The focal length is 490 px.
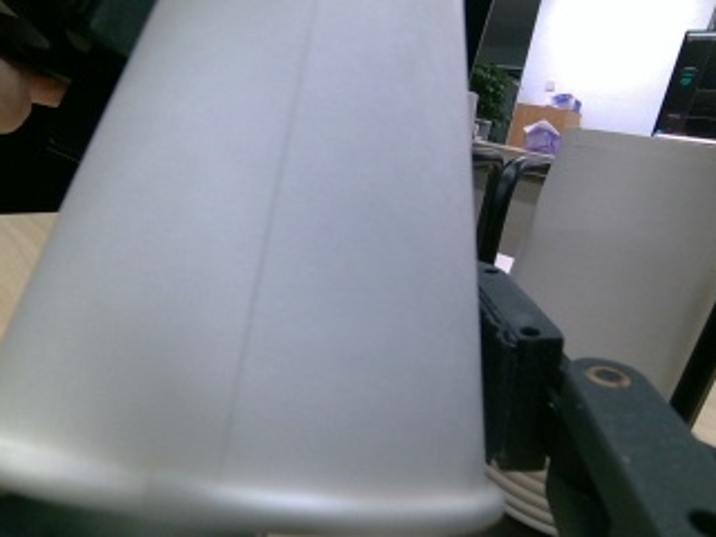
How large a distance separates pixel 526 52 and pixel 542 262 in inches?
98.31

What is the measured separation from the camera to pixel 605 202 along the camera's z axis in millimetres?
145

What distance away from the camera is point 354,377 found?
5.5 cm

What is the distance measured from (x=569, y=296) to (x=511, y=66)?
2508 millimetres

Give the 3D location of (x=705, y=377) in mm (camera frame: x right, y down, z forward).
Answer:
(93, 29, 132)

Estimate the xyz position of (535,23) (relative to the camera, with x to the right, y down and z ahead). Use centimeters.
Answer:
(83.1, -114.7, 228.6)

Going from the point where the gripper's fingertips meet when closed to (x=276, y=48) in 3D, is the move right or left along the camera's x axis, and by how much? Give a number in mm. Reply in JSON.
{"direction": "left", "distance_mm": 17}

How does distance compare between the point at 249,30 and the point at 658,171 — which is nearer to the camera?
the point at 249,30

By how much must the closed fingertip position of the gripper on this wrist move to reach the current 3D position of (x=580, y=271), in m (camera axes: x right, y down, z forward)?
(0.062, -0.005, 0.038)

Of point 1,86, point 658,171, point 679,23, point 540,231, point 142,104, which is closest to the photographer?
point 142,104

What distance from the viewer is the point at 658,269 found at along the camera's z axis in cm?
14.2

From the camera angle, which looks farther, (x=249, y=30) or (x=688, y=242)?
(x=688, y=242)

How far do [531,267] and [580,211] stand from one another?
25 millimetres

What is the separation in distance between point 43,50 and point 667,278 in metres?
0.182

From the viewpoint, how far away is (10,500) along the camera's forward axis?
4.7 centimetres

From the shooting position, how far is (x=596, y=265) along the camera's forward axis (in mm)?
148

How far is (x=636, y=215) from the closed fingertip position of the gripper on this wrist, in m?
0.082

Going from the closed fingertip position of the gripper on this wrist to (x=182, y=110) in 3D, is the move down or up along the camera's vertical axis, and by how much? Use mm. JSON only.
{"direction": "up", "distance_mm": 28}

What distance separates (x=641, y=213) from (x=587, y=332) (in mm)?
38

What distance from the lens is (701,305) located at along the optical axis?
0.482ft

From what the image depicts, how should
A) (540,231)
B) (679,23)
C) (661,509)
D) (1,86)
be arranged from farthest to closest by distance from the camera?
(679,23) → (540,231) → (1,86) → (661,509)

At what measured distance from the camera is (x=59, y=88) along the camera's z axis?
13.0 centimetres

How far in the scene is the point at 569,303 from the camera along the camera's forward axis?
0.502ft

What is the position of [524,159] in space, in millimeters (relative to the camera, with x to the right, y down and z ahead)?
(59, -38, 173)

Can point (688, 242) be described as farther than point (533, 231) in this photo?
No

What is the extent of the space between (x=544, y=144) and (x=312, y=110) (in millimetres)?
2320

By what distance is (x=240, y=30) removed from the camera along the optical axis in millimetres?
69
